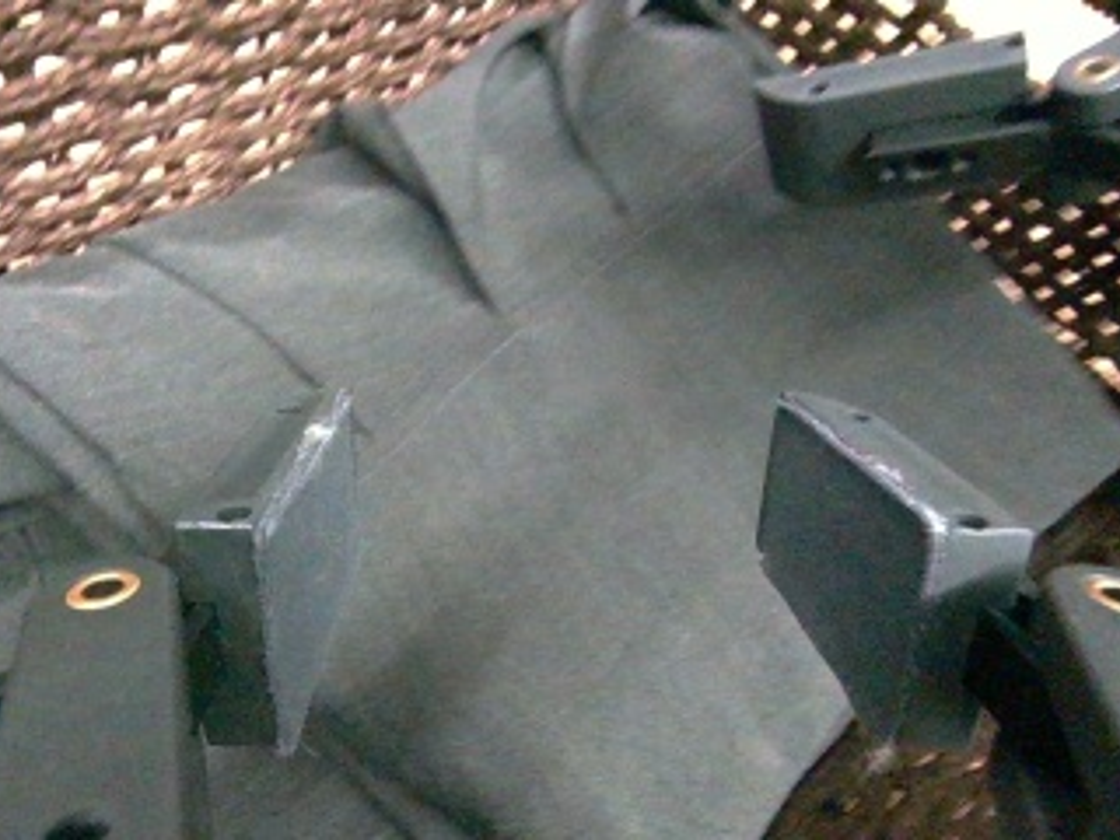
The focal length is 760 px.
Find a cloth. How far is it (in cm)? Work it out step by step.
Position in the image: (533, 264)
Endpoints: (219, 203), (804, 772)
Size in pixels = sqrt((804 - 219)^2 + (772 - 203)^2) = 816 px
Actual size ≈ 19.9 cm
Depth = focal length * actual size / size in pixels = 760 * 19.9 / 816 = 18.5 cm
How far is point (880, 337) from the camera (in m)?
0.189
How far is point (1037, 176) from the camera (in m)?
0.118
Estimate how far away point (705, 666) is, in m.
0.169
